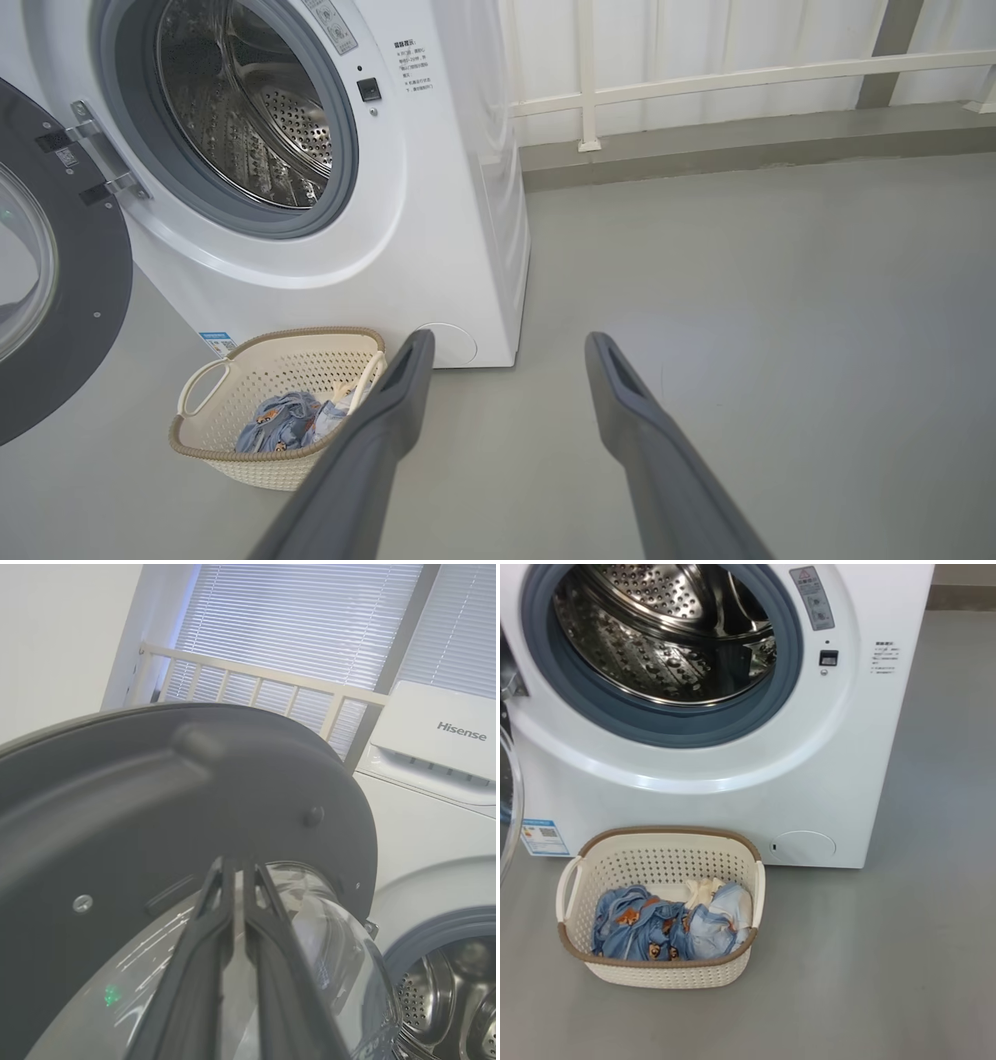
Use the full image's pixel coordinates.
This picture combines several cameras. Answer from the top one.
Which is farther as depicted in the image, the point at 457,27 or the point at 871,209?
the point at 871,209

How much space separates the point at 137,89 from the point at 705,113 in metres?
1.32

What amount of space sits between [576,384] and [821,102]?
1184 mm

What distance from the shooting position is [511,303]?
59.9 centimetres

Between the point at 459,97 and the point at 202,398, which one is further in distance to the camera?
the point at 202,398

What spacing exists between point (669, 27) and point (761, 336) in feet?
2.76

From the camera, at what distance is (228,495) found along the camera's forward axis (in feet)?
1.81

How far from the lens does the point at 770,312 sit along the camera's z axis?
632 millimetres

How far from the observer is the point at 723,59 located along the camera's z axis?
98.8cm

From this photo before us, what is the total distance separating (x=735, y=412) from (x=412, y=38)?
583 millimetres

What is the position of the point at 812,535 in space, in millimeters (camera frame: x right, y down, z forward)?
(330, 268, 381)

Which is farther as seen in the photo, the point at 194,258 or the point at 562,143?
the point at 562,143

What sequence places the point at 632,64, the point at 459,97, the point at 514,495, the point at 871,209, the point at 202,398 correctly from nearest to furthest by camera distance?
the point at 459,97 → the point at 514,495 → the point at 202,398 → the point at 871,209 → the point at 632,64

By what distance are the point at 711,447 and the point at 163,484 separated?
81.3 centimetres

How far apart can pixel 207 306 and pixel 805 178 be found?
1349 mm

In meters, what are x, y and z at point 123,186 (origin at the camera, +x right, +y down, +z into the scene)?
(-0.492, -0.121, 0.493)

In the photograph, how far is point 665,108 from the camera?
3.845 ft

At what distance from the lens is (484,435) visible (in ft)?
1.82

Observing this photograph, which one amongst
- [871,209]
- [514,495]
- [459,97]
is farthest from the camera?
[871,209]

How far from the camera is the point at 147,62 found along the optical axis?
0.46m

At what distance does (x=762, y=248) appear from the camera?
2.518 feet

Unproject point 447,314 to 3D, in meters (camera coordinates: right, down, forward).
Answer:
(-0.068, 0.052, 0.560)

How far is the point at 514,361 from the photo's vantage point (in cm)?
61.6
